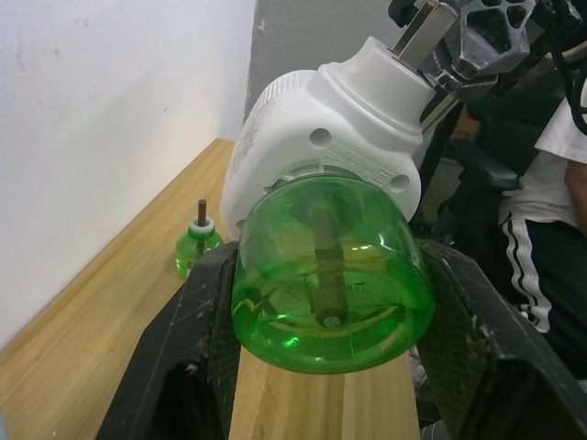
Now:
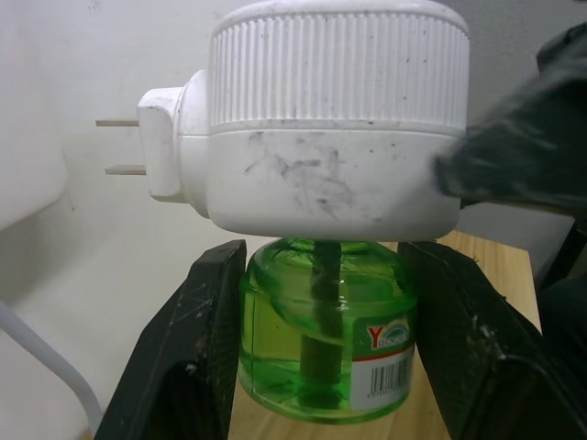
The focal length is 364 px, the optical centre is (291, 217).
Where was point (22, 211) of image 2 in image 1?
out of view
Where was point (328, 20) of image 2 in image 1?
out of view
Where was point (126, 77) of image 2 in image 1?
out of view
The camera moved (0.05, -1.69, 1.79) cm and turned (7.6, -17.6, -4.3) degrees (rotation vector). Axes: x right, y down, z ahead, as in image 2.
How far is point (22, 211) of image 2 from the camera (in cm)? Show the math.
In image 1: out of view, so can't triangulate
Depth by eye ≈ 15.1 cm
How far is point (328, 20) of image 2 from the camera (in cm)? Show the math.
In image 1: out of view, so can't triangulate
Depth by eye ≈ 5.5 cm
